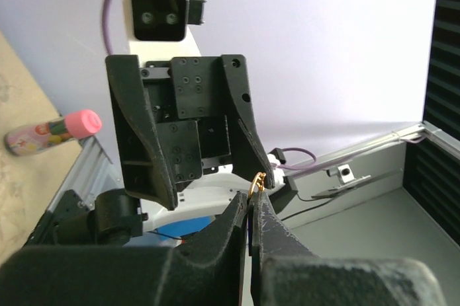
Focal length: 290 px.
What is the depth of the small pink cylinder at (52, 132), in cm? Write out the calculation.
True span ≈ 3.9 cm
Edges: (50, 121), (56, 145)
Span in pixels = √((56 − 50)² + (145 − 121)²) = 25 px
Distance = focal length × true span ÷ span in pixels = 290 × 3.9 ÷ 25 = 45.2 cm
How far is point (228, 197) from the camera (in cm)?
52.7
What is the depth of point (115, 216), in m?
0.443
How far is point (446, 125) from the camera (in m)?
2.606
